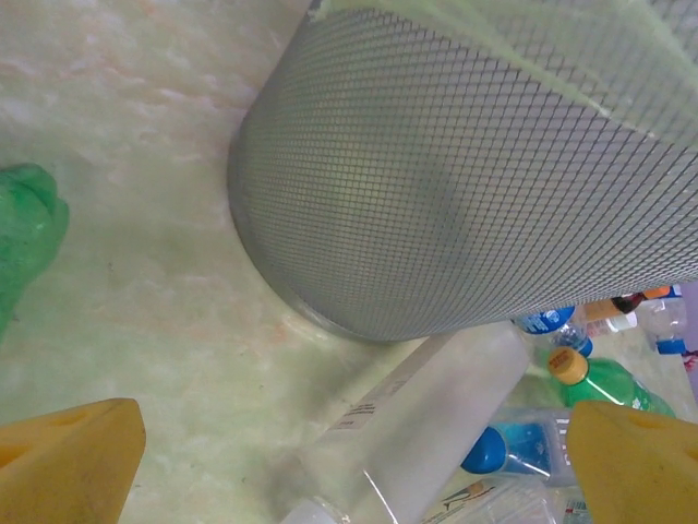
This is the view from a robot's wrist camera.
Is the spot at pixel (238, 473) less than 46 centimetres away from where the picture was taken?
Yes.
Less than 10 centimetres between the lens and the spot at pixel (344, 358)?
No.
Tell me the distance from the viewpoint to the spot at pixel (15, 374). Measure in cm.
18.3
The spot at pixel (562, 105) further away than the spot at pixel (189, 491)?
No.
Depth to the spot at pixel (163, 268), please. Measure in cm.
23.5
How far from the spot at pixel (344, 358) is the spot at pixel (562, 105)? Measure in cm.
20.8
Say the depth of the spot at pixel (322, 118). Measure in cm.
19.1
How far off is the spot at pixel (238, 473) from the spot at pixel (163, 268)? Measure in cm.
11.6
